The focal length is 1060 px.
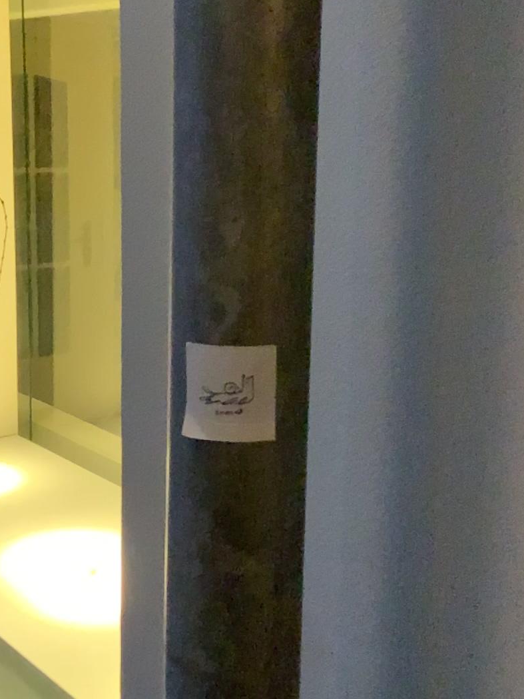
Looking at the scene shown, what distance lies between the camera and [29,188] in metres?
2.23

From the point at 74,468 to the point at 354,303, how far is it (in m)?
1.76

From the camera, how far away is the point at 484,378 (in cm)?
60

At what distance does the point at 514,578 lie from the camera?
0.60 meters

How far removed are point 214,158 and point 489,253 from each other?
6.7 inches

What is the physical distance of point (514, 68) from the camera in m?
0.55

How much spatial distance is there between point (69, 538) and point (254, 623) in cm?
145

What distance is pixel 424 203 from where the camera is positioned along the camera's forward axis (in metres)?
0.62

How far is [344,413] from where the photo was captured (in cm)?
69

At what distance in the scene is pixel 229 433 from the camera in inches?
21.3

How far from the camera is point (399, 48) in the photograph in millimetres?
611

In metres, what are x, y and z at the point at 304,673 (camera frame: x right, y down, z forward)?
(0.03, 0.22, 0.76)

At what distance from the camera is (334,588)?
72 cm

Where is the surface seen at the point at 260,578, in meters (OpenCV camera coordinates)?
(0.00, 0.12, 0.56)

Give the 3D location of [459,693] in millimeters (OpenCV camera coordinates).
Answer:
(118, 204, 644)
